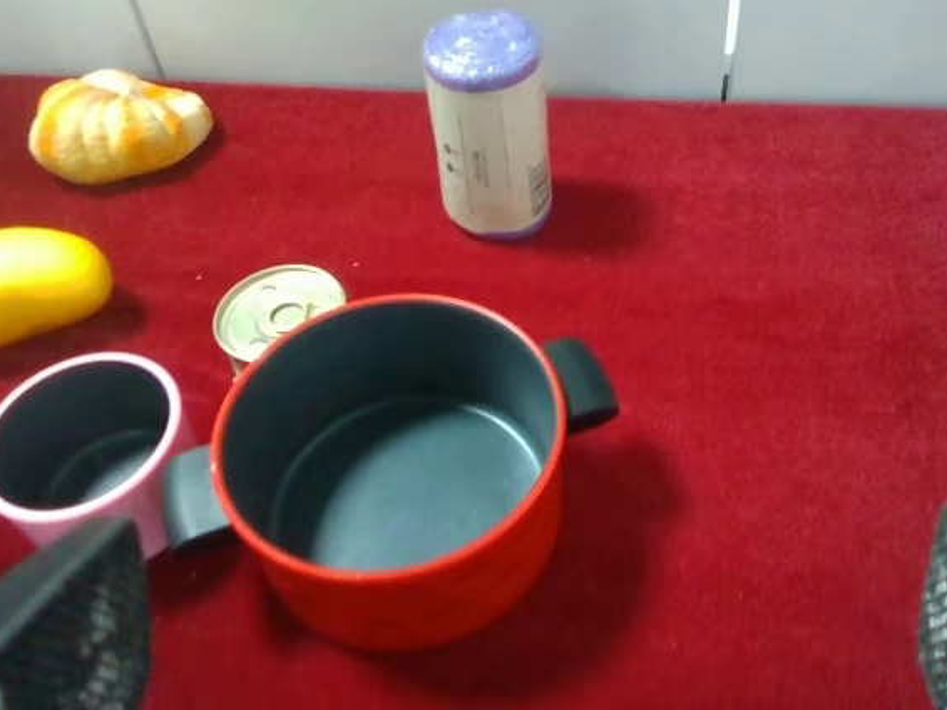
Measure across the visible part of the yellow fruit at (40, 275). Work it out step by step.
Real span ≈ 5.5 cm
Edges: (40, 228), (40, 332)
Span in pixels = 332 − 228 = 104 px
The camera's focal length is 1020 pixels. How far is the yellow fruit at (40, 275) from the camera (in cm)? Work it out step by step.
Depth = focal length × real span / span in pixels = 1020 × 5.5 / 104 = 53.9 cm
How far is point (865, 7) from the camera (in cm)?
61.7
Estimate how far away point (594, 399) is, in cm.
42.3
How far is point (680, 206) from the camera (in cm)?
59.6
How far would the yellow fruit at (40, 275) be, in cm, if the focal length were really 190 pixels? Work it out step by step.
Depth = focal length × real span / span in pixels = 190 × 5.5 / 104 = 10.0 cm
